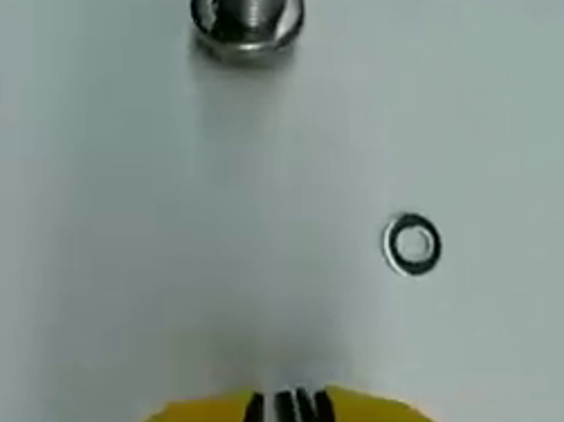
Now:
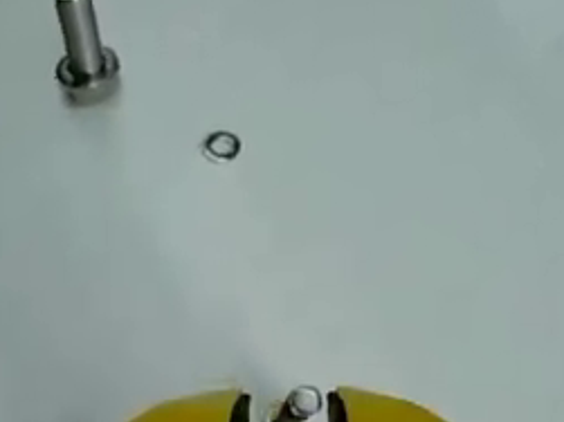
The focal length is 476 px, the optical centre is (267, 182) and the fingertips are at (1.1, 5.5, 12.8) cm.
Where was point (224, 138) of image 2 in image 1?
[419, 230]
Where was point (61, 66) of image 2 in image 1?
out of view
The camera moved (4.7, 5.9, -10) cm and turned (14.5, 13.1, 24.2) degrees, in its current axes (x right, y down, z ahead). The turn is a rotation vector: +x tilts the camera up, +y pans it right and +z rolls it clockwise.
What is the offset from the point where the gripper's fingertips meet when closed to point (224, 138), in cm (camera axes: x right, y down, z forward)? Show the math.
Match in image 1: (419, 230)
Lens distortion: small
With the camera's turn undone = (419, 230) rotated by (-14.5, -13.1, -24.2) degrees = (343, 303)
Disparity in y = 303 - 138 = 165 px
Pixels from centre = 303 - 182 = 121 px
Depth = (focal length * move down - pixels from centre * move ahead) / disparity = (476 * 5.9 - 121 * (-10)) / 165 = (2808.4 - (-1210)) / 165 = 4018.4 / 165 = 24.4 cm
Right of the camera = (x - centre x) * depth / focal length = (224 - 267) * 24.4 / 476 = -2.2 cm
Down from the camera = (y - centre y) * depth / focal length = (138 - 182) * 24.4 / 476 = -2.3 cm
From the fingertips = (right, down, depth) - fingertips = (-2.2, -2.3, 24.4) - (1.1, 5.5, 12.8) = (-3.3, -7.8, 11.6) cm
Would the fingertips close on that exact spot? no
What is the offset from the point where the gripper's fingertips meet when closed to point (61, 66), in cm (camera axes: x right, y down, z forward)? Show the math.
Match in image 1: out of view, so can't triangulate
Depth ~ 24.7 cm
Right of the camera ~ -11.7 cm
Down from the camera ~ -6.6 cm
From the fingertips = (right, down, depth) - fingertips = (-11.7, -6.6, 24.7) - (1.1, 5.5, 12.8) = (-12.8, -12.1, 11.9) cm
Would the fingertips close on that exact spot? no
